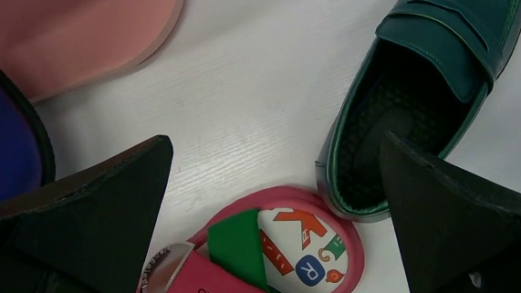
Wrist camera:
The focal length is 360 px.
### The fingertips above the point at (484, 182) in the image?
yes

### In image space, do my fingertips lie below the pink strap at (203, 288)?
no

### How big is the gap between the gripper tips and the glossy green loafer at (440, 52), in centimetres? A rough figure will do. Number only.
14

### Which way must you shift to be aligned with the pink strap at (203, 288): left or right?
left

